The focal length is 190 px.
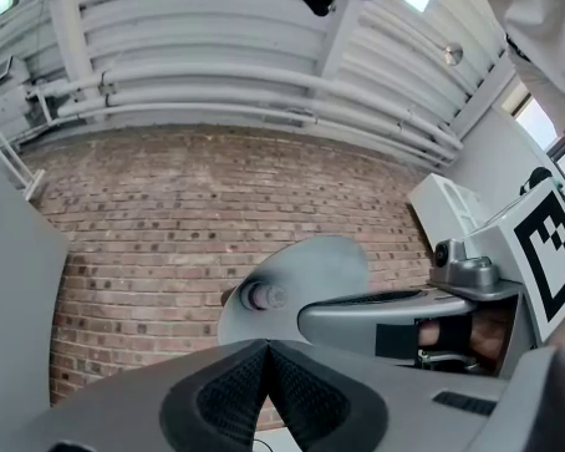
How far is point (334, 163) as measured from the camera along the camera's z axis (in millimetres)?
1400

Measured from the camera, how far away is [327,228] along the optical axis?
3.382 ft

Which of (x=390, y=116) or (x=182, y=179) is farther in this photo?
(x=390, y=116)

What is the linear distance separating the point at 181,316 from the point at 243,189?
0.711 metres

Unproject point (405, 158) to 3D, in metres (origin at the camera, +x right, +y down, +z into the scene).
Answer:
(1.392, -0.784, 1.930)

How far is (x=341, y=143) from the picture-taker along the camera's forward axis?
5.358ft

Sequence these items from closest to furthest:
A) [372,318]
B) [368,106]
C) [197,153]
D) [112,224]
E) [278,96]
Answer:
[372,318], [112,224], [197,153], [278,96], [368,106]

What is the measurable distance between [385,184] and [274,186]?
964 mm

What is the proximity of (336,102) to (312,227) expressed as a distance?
1.124m

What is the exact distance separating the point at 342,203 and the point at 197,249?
0.893 meters

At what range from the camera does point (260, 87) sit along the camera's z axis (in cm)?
130.9

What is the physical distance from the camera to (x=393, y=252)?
1.080 m

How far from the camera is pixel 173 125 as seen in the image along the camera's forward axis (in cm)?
122.8

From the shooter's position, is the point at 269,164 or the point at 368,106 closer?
the point at 269,164

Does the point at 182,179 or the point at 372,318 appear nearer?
the point at 372,318

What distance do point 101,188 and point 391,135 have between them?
2310 mm

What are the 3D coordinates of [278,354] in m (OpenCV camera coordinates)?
(-0.001, 0.070, 0.088)

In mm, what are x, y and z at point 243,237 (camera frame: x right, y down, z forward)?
(-184, 51, 867)

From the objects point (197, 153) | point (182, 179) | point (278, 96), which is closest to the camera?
point (182, 179)

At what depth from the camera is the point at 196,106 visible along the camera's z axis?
1.121 metres

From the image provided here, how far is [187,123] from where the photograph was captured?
1.267 meters

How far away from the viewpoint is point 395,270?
1004 mm

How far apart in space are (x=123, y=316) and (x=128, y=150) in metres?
1.067
